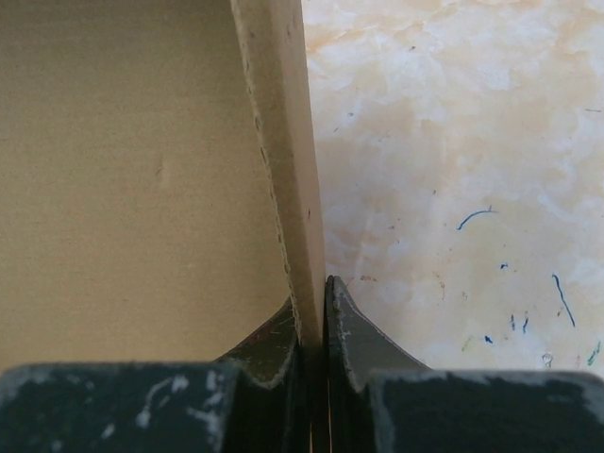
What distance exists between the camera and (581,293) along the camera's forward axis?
17.5cm

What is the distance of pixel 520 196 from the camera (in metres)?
0.194

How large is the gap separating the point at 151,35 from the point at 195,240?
0.066 metres

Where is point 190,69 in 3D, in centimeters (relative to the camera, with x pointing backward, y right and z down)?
(-11.8, -3.1, -4.4)

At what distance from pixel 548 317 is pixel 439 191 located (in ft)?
0.257

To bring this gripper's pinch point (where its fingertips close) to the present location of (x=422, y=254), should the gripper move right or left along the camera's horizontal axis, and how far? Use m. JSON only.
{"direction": "right", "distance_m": 0.052}

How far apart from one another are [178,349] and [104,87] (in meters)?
0.106

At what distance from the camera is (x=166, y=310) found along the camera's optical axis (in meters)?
0.163

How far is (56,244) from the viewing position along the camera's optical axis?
15.3 cm

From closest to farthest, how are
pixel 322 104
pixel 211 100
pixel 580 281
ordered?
pixel 211 100 < pixel 580 281 < pixel 322 104

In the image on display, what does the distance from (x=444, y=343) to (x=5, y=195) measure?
0.600 feet

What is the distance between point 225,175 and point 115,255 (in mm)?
54

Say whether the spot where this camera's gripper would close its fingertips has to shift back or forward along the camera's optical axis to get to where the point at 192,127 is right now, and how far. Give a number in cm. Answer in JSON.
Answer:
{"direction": "back", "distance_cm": 2.2}

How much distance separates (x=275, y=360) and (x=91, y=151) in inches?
3.80

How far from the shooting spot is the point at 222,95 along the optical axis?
12.1 cm

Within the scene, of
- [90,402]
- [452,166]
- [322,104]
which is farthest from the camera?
[322,104]

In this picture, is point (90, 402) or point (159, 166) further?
point (159, 166)

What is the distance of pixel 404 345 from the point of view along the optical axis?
0.619 ft

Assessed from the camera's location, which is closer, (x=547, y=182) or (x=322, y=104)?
(x=547, y=182)

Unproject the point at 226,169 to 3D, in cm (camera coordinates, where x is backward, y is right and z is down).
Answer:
(-13.2, -2.4, -1.8)

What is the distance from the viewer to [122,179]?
0.451 ft

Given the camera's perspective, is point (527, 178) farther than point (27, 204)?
Yes

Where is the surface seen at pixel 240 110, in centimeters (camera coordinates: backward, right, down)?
(-12.2, -1.8, -3.4)

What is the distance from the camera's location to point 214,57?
116 millimetres

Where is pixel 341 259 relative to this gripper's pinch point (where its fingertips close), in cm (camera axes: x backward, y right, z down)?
(-6.0, 1.3, -0.5)

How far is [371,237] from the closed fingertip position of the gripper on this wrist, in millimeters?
68

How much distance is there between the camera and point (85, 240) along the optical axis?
0.494ft
